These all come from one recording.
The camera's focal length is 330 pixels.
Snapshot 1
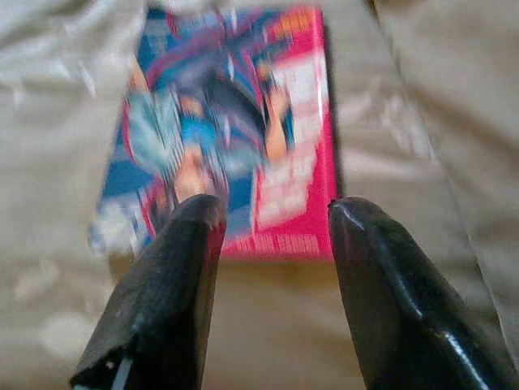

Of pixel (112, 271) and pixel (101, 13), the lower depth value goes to pixel (112, 271).
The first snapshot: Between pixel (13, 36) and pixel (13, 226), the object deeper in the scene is pixel (13, 36).
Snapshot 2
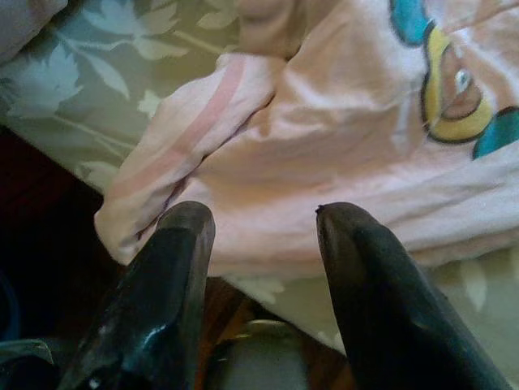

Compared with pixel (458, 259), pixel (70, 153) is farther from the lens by 2.8 inches.
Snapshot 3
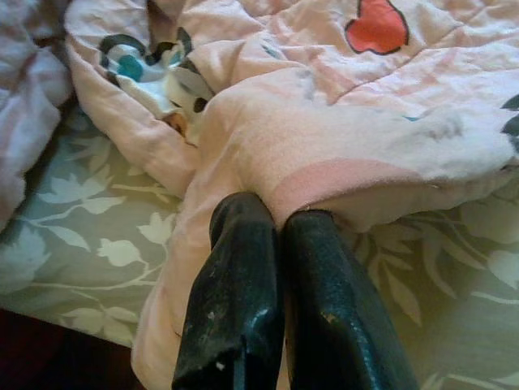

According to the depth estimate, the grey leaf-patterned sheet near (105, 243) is 9.7 inches from the camera.
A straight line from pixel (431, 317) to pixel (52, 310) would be 10.9 inches long.
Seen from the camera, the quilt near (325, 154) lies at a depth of 3.5 inches.
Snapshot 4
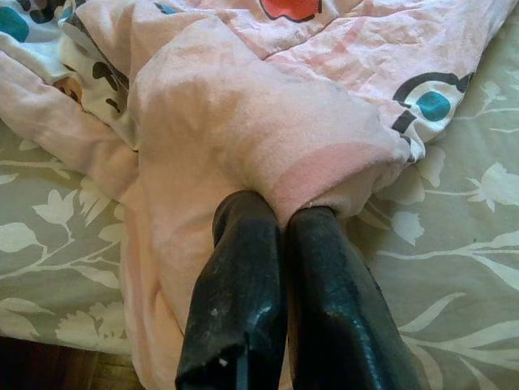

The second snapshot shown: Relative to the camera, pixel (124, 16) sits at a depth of 8.1 inches.
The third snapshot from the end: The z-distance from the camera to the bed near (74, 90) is 8.4 inches.
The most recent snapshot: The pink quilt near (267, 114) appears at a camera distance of 3.9 inches.
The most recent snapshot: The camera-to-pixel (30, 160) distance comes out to 9.3 inches.
